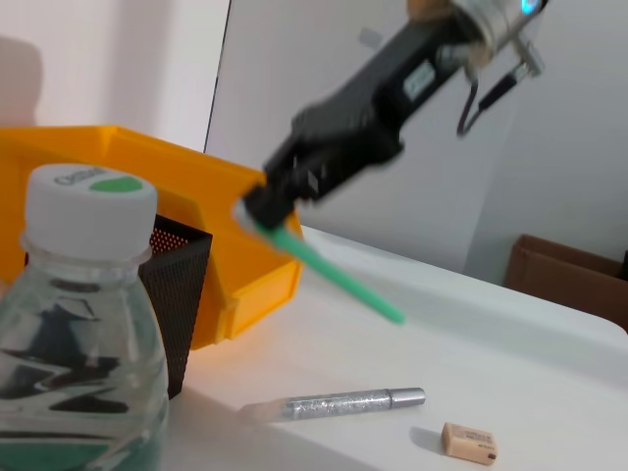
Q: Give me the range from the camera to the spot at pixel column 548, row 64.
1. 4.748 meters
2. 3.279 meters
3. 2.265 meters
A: 3
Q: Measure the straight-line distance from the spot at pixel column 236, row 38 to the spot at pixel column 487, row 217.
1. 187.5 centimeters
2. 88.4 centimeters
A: 1
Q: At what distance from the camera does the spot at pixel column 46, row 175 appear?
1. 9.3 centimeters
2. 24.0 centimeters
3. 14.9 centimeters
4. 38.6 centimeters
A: 3
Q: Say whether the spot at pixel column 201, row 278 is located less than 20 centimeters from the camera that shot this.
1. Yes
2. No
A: 2
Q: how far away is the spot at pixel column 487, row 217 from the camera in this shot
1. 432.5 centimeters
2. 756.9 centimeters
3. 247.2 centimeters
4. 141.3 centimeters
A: 3
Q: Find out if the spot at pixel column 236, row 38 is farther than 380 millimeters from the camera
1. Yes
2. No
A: 1
